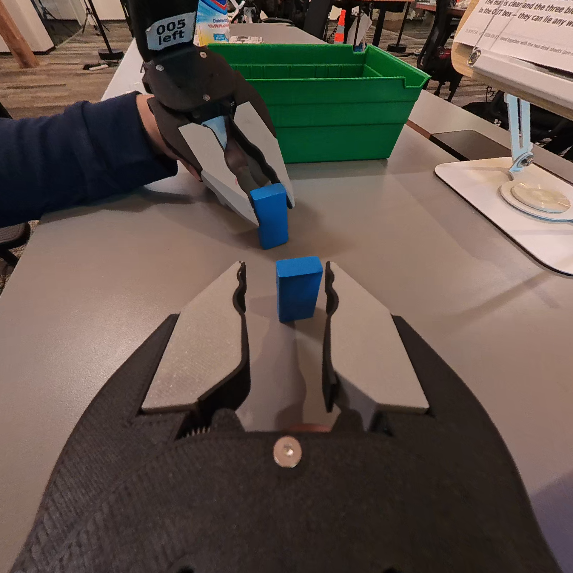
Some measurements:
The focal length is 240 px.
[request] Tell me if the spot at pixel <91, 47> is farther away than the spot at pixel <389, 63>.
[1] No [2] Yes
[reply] 2
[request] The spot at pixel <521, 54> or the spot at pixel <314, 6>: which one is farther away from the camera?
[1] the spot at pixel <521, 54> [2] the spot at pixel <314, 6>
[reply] 2
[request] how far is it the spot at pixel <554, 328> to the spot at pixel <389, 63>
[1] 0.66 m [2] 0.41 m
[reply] 2
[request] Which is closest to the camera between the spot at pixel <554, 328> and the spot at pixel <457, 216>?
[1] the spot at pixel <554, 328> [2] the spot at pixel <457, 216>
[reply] 1
